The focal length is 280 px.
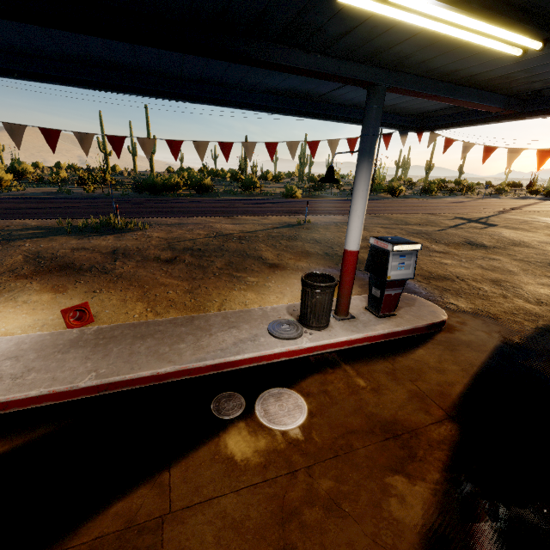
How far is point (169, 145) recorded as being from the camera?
17.6ft

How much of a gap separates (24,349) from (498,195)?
53580mm

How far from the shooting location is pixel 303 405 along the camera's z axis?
3586mm

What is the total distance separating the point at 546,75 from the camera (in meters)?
3.88

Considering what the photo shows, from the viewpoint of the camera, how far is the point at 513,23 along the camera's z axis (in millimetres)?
2471

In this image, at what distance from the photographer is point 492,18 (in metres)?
2.41

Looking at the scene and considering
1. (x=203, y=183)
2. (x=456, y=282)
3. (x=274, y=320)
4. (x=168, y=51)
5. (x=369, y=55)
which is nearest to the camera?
(x=369, y=55)

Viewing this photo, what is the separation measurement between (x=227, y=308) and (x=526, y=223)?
2092 cm

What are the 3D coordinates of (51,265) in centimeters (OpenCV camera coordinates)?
(-595, -24, 731)

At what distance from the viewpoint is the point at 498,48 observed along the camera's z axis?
2.74m

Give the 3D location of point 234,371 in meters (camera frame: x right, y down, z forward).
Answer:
(-0.61, 1.44, 4.11)

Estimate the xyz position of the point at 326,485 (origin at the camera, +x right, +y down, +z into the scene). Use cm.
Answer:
(50, 205, 268)

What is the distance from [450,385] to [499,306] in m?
4.06

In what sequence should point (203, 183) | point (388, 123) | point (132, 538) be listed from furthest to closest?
point (203, 183), point (388, 123), point (132, 538)

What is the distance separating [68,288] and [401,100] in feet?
27.0

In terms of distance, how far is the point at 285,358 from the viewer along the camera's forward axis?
444 cm

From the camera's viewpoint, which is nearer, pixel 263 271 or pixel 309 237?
pixel 263 271

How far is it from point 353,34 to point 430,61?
4.36 ft

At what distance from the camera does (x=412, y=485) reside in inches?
107

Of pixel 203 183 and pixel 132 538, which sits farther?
pixel 203 183

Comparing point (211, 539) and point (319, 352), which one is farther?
point (319, 352)

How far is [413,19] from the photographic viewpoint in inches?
92.4

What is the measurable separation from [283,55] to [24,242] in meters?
9.98
